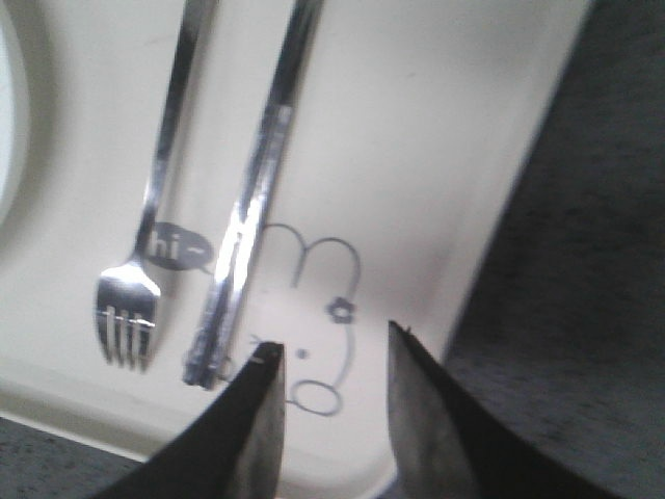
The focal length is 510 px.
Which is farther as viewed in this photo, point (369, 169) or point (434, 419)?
point (369, 169)

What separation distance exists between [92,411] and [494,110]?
0.201m

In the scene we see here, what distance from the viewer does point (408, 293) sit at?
197 mm

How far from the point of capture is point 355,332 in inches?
7.94

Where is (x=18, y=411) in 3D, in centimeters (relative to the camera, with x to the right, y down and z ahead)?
(-13.4, 7.5, 22.1)

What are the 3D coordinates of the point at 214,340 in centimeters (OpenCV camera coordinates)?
(-4.7, 4.2, 20.8)

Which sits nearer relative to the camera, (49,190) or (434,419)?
(434,419)

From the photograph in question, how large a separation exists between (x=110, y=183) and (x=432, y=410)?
0.540 feet

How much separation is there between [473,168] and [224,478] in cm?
14.9

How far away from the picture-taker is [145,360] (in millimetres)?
213

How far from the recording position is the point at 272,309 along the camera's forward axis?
0.204m

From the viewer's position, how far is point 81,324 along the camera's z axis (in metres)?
0.213

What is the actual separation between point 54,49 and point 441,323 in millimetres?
179

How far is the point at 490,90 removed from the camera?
0.594 feet

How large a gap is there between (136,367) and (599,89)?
0.206 metres

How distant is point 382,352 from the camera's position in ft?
0.662

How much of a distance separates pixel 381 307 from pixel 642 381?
10.2 centimetres

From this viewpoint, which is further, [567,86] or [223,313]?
[223,313]

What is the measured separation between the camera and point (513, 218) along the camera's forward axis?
19.0cm

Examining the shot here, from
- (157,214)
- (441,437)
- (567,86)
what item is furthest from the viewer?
(157,214)

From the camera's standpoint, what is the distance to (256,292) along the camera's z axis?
8.01 inches

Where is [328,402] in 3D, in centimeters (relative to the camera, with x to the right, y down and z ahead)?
(0.0, 6.7, 20.8)

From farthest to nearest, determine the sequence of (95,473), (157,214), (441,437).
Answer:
(95,473), (157,214), (441,437)
